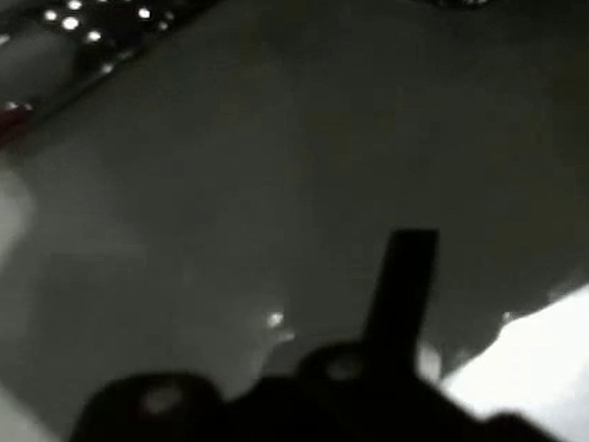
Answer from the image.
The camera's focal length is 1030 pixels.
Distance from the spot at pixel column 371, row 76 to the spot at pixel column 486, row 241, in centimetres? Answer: It's about 4.2 centimetres.
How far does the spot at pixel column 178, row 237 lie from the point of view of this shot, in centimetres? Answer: It's roughly 22.1 centimetres from the lens.
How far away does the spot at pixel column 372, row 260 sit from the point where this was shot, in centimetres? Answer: It's roughly 21.8 centimetres from the lens.
